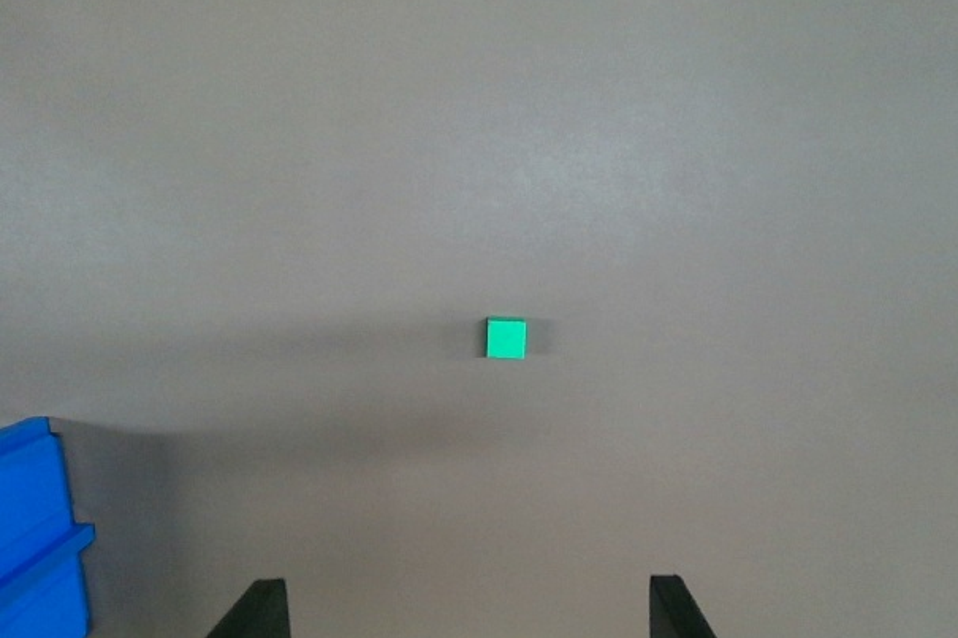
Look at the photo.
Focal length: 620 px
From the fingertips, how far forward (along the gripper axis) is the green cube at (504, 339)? ~0.412 m
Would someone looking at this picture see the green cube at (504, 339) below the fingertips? no
